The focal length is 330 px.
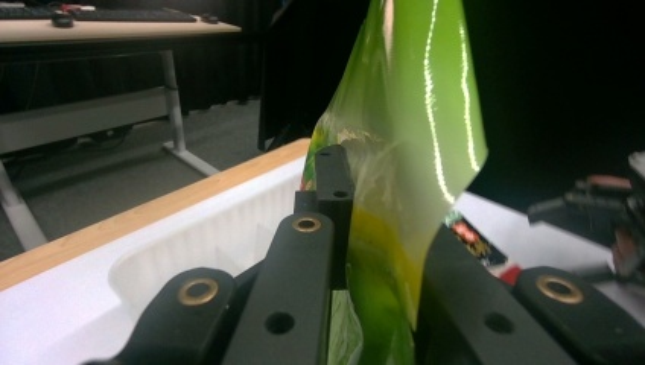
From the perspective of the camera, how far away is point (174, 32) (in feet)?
3.790

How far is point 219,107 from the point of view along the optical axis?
264.9 cm

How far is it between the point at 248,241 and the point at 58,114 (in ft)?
4.962

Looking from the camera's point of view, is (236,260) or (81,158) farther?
(81,158)

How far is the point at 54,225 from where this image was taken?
1321mm

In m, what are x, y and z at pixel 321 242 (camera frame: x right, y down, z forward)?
(0.000, 0.013, 0.070)

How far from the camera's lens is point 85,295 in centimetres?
31.9

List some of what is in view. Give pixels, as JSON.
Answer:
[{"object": "green pouch", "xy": [396, 175]}]

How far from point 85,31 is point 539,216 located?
1.272 meters

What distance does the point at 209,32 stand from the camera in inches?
49.07

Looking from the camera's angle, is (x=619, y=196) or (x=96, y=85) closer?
(x=619, y=196)

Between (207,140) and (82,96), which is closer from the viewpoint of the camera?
(82,96)

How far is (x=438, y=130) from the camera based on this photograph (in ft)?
0.201

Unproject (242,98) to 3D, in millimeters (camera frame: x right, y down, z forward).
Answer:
(-629, -666, 2595)

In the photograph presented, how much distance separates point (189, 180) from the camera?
171.8cm

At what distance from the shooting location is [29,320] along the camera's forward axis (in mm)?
292

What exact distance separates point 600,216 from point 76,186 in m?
1.897

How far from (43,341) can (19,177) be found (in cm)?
177.1
